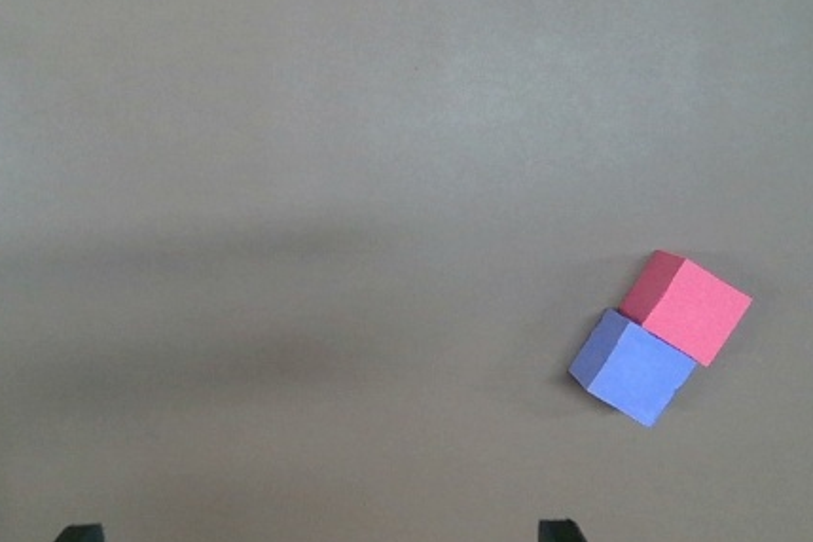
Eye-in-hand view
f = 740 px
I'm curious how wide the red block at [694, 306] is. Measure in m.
0.08 m
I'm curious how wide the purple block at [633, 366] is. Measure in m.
0.08 m
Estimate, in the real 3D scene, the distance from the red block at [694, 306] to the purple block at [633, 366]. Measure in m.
0.06 m
